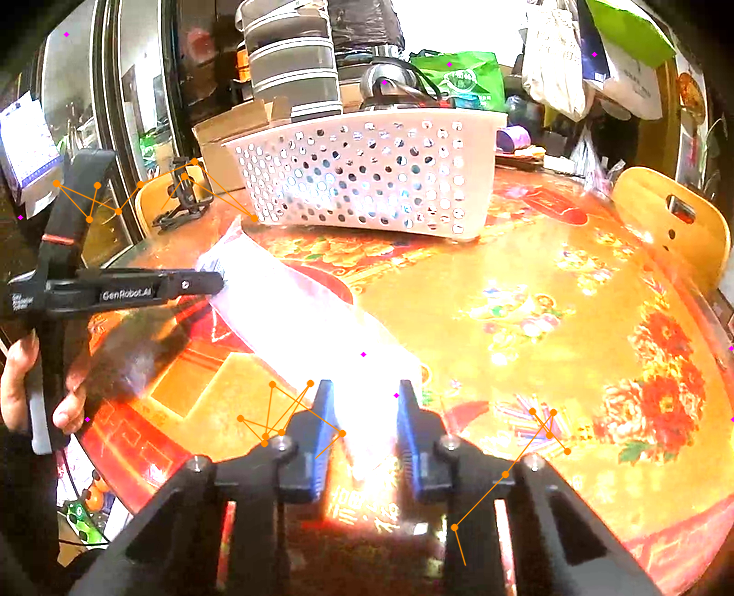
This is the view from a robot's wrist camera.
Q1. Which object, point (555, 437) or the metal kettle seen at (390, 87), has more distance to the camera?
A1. the metal kettle seen at (390, 87)

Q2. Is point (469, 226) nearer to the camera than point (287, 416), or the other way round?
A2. point (287, 416)

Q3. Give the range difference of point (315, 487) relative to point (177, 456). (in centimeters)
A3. -5.2 cm

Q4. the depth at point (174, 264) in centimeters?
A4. 30.9 cm

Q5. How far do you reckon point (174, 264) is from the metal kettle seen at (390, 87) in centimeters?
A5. 47.9 cm

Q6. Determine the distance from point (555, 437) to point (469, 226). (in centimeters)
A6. 18.2 cm

